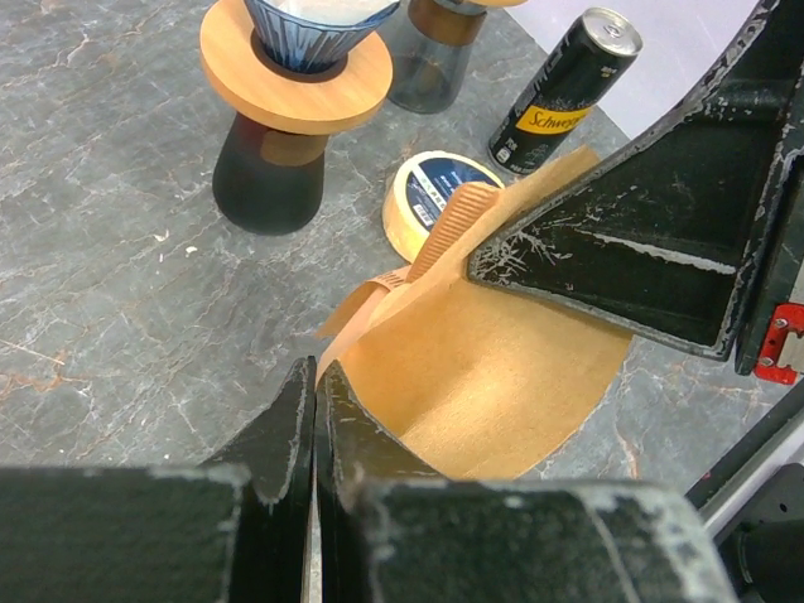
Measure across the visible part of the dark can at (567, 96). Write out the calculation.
True span: about 5.4 cm
Endpoints: (539, 72), (588, 114)
Span in pixels = sqrt((588 - 539)^2 + (114 - 72)^2) = 65 px
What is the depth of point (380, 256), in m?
0.46
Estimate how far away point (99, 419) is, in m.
0.35
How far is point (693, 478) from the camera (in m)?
0.42
